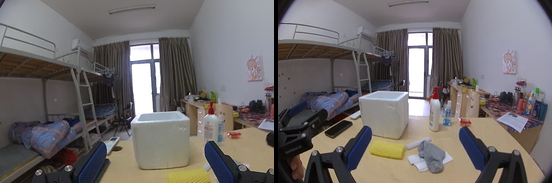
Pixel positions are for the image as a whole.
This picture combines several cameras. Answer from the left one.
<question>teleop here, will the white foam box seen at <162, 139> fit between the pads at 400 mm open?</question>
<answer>yes</answer>
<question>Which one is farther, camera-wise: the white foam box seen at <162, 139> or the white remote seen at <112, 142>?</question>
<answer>white remote</answer>
